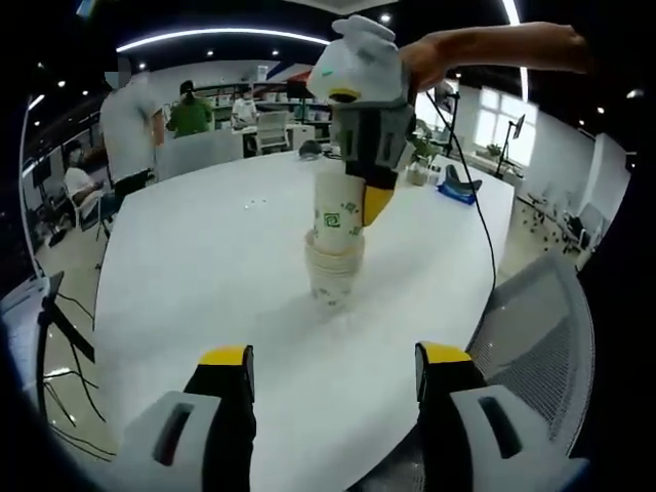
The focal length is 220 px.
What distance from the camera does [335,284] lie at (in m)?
0.28

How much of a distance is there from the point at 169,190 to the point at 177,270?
55.5cm

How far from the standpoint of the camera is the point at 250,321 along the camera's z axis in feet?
0.92

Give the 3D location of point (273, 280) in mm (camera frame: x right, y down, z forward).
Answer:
(-104, 59, 352)

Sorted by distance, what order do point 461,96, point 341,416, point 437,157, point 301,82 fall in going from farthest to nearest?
point 461,96 → point 301,82 → point 437,157 → point 341,416

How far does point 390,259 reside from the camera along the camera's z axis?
42.3 centimetres

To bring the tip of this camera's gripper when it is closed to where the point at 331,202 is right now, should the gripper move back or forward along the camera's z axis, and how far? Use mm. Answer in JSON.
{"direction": "forward", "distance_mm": 100}

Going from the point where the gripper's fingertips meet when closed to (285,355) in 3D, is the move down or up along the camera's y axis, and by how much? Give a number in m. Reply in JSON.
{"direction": "down", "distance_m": 0.090}

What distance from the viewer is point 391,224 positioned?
537 millimetres

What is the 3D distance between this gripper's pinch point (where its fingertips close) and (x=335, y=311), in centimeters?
19.5

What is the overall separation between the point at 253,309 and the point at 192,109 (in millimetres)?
2244

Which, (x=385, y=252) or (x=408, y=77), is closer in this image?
(x=408, y=77)

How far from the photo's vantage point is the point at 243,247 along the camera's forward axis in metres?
0.42

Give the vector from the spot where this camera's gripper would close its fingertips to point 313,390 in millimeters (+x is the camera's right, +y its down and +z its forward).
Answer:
(-23, 119, 88)

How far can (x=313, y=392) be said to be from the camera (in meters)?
0.21

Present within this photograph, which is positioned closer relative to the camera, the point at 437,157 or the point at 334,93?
the point at 334,93

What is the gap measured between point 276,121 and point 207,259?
2789 millimetres

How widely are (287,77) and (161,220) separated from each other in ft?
18.45

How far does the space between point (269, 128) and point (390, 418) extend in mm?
3062

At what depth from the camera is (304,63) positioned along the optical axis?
415.0 cm

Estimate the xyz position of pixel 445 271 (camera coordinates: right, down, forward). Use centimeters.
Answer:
(23.0, 5.3, 40.5)

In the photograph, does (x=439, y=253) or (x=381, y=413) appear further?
(x=439, y=253)

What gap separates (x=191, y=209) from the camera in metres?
0.54

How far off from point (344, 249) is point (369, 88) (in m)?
0.17

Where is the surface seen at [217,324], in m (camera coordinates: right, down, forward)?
(-0.170, 0.115, 0.267)

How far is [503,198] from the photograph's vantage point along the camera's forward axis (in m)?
0.94

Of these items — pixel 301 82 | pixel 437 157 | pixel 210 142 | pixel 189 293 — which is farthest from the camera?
pixel 301 82
